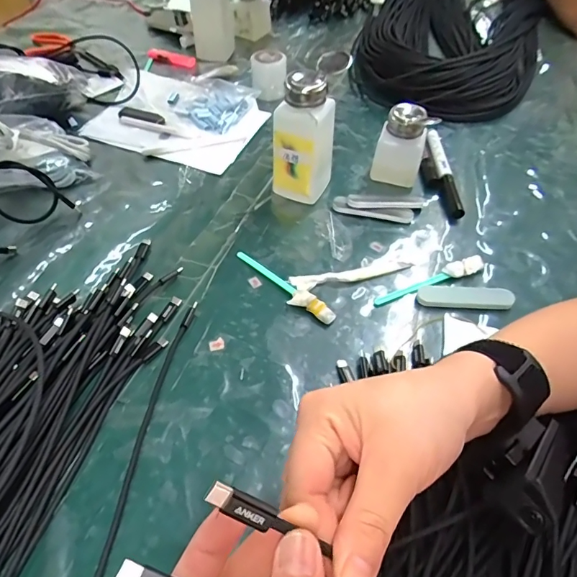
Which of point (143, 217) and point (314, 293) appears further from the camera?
point (143, 217)

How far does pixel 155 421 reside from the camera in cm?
32.2

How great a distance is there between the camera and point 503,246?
1.463 ft

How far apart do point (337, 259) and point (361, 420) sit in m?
0.254

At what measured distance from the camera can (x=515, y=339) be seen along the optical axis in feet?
0.944

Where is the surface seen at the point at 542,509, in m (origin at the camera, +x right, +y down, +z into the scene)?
(0.125, 0.109, 0.211)

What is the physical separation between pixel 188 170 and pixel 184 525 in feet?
1.251

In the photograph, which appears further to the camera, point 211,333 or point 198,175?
point 198,175

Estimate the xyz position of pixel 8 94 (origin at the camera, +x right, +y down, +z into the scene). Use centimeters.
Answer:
(-30.6, -21.3, 46.9)

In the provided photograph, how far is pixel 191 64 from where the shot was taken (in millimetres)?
691

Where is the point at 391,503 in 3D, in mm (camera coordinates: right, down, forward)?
(40, 83, 165)

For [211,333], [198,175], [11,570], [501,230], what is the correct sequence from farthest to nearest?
[198,175] > [501,230] > [211,333] > [11,570]

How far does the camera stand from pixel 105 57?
2.246ft

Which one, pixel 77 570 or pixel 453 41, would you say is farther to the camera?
pixel 453 41

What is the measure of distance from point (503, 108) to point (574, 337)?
0.457 m

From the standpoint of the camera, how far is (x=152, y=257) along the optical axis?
0.425m

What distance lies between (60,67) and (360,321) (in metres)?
0.542

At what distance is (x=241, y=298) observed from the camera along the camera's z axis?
398 millimetres

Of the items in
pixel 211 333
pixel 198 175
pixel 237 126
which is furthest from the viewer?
pixel 237 126

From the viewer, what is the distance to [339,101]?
63.5cm

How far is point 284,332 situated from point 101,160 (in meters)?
0.341

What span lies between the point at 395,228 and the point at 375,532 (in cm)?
34.6

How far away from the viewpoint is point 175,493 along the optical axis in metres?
0.292
